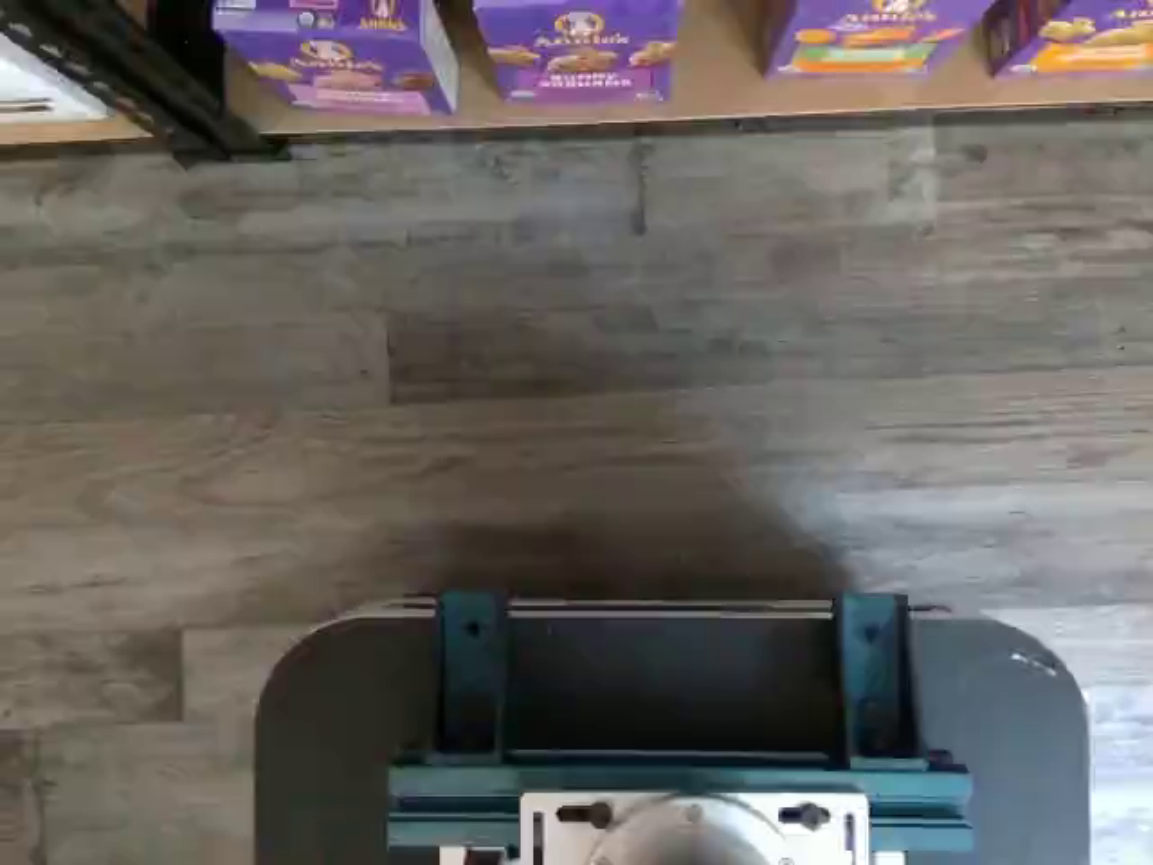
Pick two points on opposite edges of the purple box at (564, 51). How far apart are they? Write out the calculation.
True size ≈ 14.4 cm
Edges: (489, 51), (672, 51)
Size in the image = 672 − 489 = 183 px
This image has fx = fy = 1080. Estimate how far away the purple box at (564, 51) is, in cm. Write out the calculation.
Depth = focal length × true size ÷ size in the image = 1080 × 14.4 ÷ 183 = 85.0 cm
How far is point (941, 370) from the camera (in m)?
0.977
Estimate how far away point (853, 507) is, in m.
0.981
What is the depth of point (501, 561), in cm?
98.9
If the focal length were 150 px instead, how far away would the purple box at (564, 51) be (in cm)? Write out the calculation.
Depth = focal length × true size ÷ size in the image = 150 × 14.4 ÷ 183 = 11.8 cm
